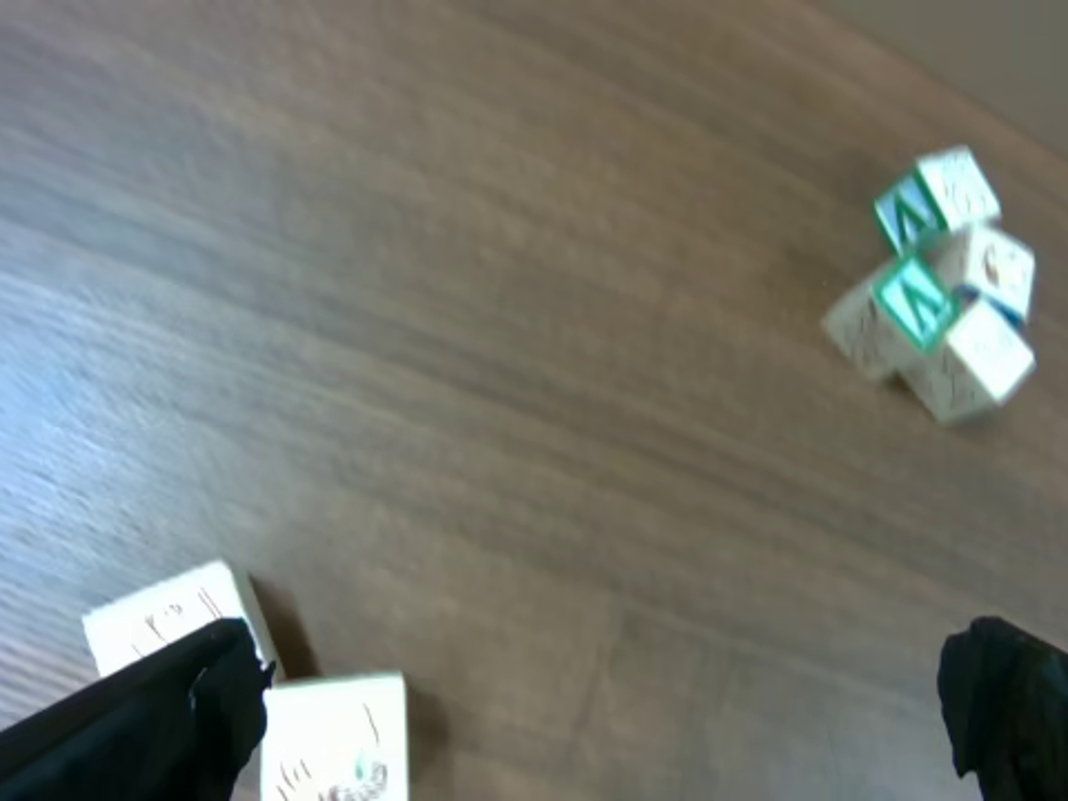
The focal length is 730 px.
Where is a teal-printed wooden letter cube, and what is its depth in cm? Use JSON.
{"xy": [940, 199], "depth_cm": 26.7}
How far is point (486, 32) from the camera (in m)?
0.262
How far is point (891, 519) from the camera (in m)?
0.253
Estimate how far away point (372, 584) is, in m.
0.196
